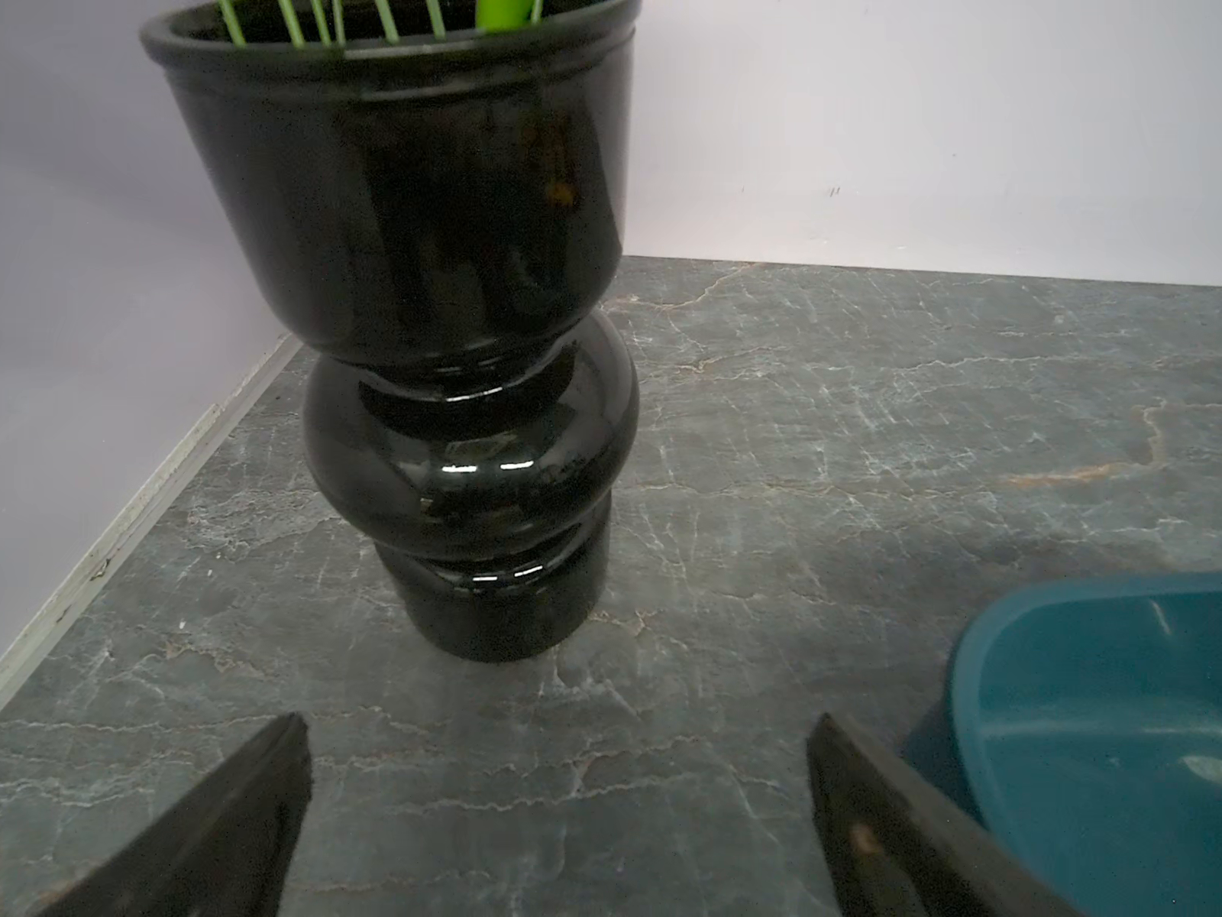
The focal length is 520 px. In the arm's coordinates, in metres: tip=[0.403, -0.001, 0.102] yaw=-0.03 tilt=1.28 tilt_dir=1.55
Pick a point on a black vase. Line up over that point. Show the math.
Black vase: pixel (428, 422)
Where the gripper would land: (561, 857)
Offset right in the picture ≈ -0.031 m
Offset up in the picture ≈ 0.071 m
Picture right, in the arm's axes = (cos(yaw), sin(yaw)) = (cos(-0.03), sin(-0.03)) = (1.000, -0.030)
Picture up, in the arm's axes = (-sin(yaw), cos(yaw)) = (0.030, 1.000)
Move = offset right * picture right + offset up * picture up = -0.031 * (1.000, -0.030) + 0.071 * (0.030, 1.000) = (-0.029, 0.072) m
Target = tip + move = (0.403, -0.001) + (-0.029, 0.072) = (0.374, 0.071) m
Distance to move = sqrt((-0.029)^2 + 0.072^2) = 0.078 m
Lined up already (within 0.02 m)? 0.078 >= 0.02, so no
